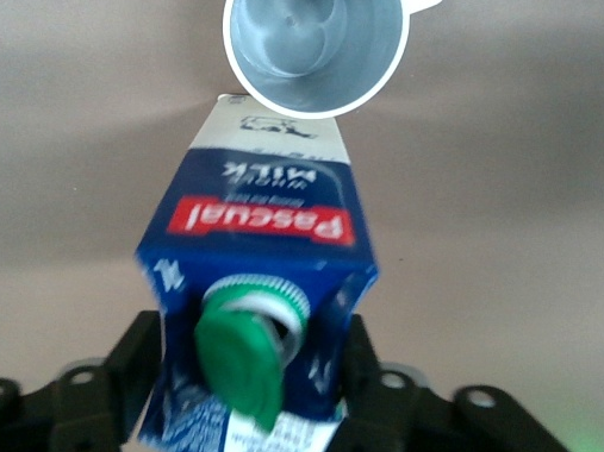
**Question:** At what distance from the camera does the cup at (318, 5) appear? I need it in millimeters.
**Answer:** about 286mm

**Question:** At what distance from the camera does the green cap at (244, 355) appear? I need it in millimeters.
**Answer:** about 117mm

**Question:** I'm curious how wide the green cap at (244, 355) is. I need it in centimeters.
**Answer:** about 2.7cm

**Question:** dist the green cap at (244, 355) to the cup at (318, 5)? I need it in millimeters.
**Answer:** about 230mm

